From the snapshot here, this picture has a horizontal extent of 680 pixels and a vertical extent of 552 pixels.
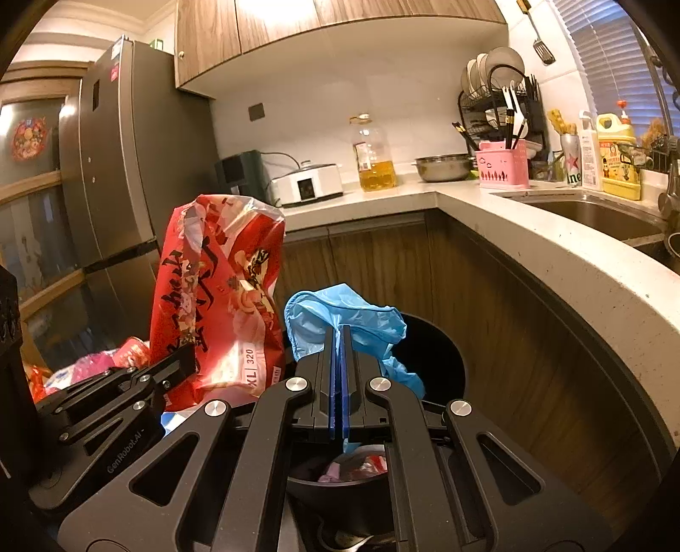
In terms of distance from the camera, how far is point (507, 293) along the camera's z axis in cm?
35.3

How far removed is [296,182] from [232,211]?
0.859 meters

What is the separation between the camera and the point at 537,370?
24.6 centimetres

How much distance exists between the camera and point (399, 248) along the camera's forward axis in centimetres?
76.7

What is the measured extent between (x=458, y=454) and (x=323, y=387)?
0.050m

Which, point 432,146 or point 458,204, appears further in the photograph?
point 432,146

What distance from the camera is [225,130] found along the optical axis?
1203 millimetres

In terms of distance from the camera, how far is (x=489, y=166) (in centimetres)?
58.6

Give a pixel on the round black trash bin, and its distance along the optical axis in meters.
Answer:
[442,353], 0.238 meters

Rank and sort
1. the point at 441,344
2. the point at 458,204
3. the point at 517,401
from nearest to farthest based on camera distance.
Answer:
the point at 441,344, the point at 517,401, the point at 458,204

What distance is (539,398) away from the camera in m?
0.230

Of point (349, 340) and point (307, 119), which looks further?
point (307, 119)

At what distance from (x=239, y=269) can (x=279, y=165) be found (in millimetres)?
1225

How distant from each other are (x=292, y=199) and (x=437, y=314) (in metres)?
0.696

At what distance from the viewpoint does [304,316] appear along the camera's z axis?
129mm

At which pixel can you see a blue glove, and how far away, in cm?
(340, 314), 12.7 cm

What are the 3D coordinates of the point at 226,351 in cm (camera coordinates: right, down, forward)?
(-6.7, 4.9, 14.2)

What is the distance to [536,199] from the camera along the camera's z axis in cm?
49.8

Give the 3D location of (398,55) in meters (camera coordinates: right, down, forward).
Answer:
(0.317, -1.097, 0.954)
